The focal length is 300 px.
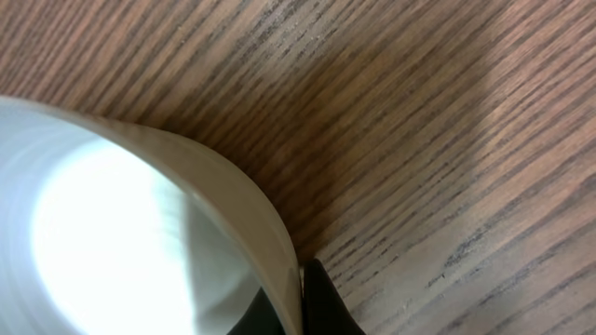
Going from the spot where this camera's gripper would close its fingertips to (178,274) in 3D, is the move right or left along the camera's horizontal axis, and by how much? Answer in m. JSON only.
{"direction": "left", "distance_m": 0.041}

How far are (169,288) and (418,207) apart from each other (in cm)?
9.1

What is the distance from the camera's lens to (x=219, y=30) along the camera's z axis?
8.6 cm

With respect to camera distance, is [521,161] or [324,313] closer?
[324,313]

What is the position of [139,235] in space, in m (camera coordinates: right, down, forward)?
(-0.054, 0.024, 0.104)

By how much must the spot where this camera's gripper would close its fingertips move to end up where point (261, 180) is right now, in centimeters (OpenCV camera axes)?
(-1.1, -3.0, 0.2)

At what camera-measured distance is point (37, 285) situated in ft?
0.377

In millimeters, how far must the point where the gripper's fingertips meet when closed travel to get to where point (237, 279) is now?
23

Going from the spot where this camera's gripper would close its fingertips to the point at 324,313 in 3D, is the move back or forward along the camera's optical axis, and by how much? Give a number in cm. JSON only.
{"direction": "back", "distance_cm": 3.4}

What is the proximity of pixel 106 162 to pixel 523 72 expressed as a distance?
0.411 ft

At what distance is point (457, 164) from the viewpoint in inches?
3.47

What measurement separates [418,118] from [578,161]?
0.046 metres

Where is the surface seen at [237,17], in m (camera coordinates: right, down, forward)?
(-0.016, -0.042, 0.085)

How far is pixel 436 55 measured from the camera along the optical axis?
0.081 m

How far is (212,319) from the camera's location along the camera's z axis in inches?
4.39

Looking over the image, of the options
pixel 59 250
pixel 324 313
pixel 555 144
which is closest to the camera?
pixel 324 313

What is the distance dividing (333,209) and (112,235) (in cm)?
7.8

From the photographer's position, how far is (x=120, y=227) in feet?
0.340

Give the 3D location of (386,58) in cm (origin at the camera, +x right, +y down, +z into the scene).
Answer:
(2.5, -3.0, 8.3)

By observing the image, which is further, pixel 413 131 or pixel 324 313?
pixel 413 131

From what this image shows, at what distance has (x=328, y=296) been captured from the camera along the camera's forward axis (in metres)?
0.068

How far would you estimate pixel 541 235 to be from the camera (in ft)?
0.298

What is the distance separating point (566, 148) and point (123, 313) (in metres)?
0.158

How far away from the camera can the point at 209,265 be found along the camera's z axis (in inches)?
4.09

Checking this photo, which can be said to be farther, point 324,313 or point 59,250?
point 59,250

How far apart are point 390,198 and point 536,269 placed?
0.169 ft

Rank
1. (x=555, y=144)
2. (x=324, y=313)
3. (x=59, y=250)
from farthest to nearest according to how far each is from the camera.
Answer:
(x=59, y=250) → (x=555, y=144) → (x=324, y=313)
